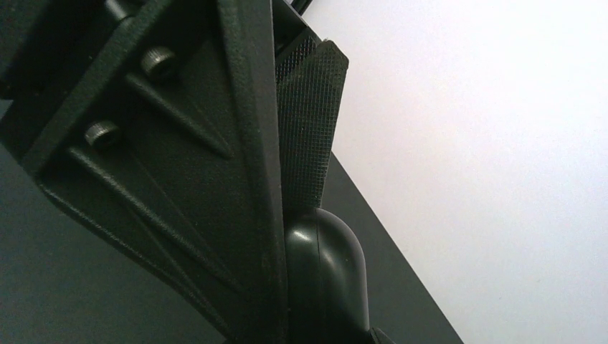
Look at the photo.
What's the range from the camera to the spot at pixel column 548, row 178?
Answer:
The spot at pixel column 548, row 178 sits about 21.1in away.
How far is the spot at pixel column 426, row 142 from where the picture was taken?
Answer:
26.0in.
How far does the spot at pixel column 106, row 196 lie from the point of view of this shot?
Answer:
It's 2.7in away.
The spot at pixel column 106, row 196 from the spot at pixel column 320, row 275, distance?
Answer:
My estimate is 2.3in.
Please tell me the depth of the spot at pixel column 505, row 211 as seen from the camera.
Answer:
About 23.0in.
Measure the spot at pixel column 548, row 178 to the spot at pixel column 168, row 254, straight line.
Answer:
Approximately 25.9in.
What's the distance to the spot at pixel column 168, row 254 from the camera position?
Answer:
It's about 2.7in away.
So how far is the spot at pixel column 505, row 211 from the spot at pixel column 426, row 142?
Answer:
Just about 7.8in.
